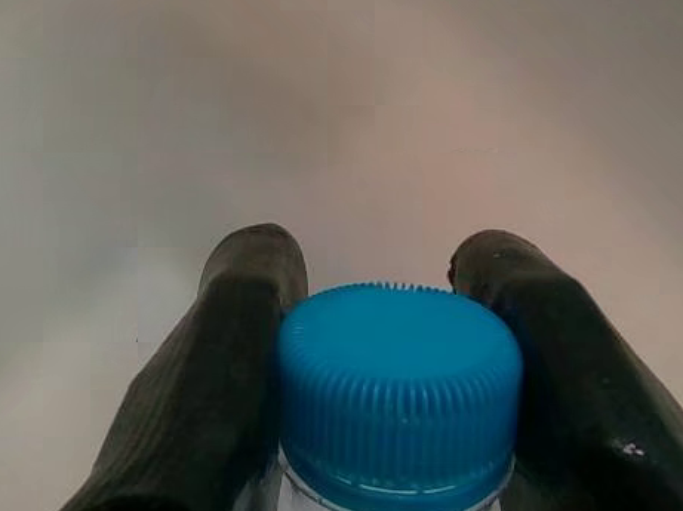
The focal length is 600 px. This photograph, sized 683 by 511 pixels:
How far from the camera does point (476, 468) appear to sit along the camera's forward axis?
0.065 metres

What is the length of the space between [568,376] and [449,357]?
12 mm

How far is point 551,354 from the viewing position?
0.066 m

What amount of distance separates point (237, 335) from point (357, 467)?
1.9 centimetres

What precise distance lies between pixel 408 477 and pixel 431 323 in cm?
1.8

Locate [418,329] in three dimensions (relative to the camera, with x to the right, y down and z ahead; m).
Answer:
(0.009, 0.009, 0.071)

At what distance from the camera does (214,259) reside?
0.089 m

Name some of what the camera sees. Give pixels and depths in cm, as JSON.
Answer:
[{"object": "blue cap", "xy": [397, 399], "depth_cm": 6.2}]

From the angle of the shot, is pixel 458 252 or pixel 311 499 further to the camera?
pixel 458 252

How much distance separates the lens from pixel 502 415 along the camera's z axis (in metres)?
0.066

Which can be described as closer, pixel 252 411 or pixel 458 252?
pixel 252 411

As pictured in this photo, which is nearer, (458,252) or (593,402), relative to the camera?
(593,402)

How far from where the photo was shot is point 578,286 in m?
0.076

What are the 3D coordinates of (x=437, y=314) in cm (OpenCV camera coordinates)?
(1.2, 0.7, 7.3)

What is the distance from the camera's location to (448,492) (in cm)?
6.5

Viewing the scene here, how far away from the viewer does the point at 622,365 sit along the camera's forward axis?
0.206 ft

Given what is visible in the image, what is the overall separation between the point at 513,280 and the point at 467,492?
2.7 cm

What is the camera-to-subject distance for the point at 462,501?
6.6 centimetres
